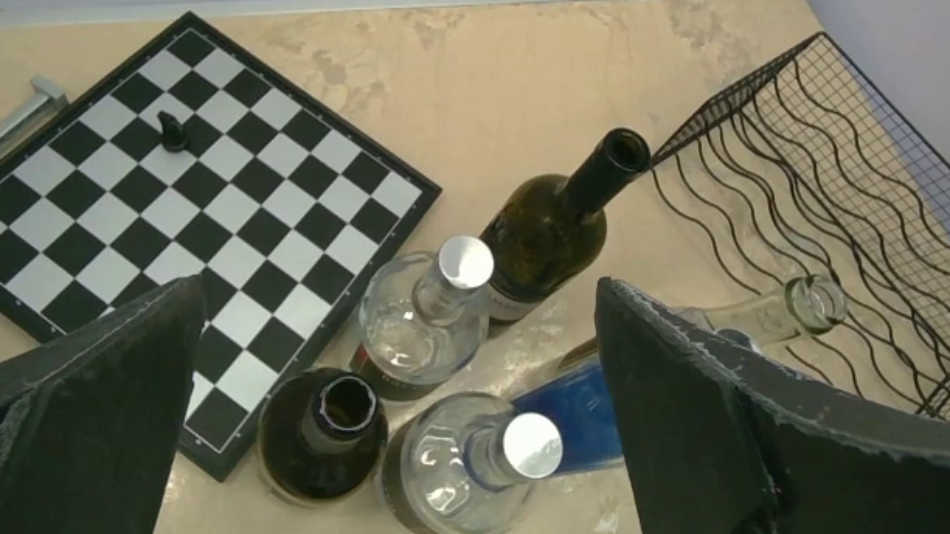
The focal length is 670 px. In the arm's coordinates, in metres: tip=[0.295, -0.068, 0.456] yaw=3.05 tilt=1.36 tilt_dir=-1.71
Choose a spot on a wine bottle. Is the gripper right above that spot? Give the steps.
Wine bottle: pixel (320, 421)
Where the gripper would land: (330, 414)
Gap right in the image ≈ -0.004 m
Gap up in the image ≈ -0.003 m
Image right, in the arm's axes = (cos(yaw), sin(yaw)) = (cos(3.05), sin(3.05)) = (-0.996, 0.091)
Image up, in the arm's axes = (-sin(yaw), cos(yaw)) = (-0.091, -0.996)
Move = gap right × image right + gap up × image up = -0.004 × (-0.996, 0.091) + (-0.003) × (-0.091, -0.996) = (0.004, 0.003) m
New position = tip + move = (0.295, -0.068) + (0.004, 0.003) = (0.299, -0.065) m
Length of the move = √(0.004² + 0.003²) = 0.005 m
Lined up (within 0.02 m)? 0.005 < 0.02, so yes
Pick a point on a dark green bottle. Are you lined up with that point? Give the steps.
Dark green bottle: pixel (545, 235)
Where the gripper would land: (330, 414)
Gap right in the image ≈ 0.140 m
Gap up in the image ≈ 0.134 m
Image right, in the arm's axes = (cos(yaw), sin(yaw)) = (cos(3.05), sin(3.05)) = (-0.996, 0.091)
Image up, in the arm's axes = (-sin(yaw), cos(yaw)) = (-0.091, -0.996)
Move = gap right × image right + gap up × image up = 0.140 × (-0.996, 0.091) + 0.134 × (-0.091, -0.996) = (-0.152, -0.121) m
New position = tip + move = (0.295, -0.068) + (-0.152, -0.121) = (0.143, -0.189) m
Length of the move = √((-0.152)² + (-0.121)²) = 0.194 m
Lined up (within 0.02 m)? 0.194 ≥ 0.02, so no
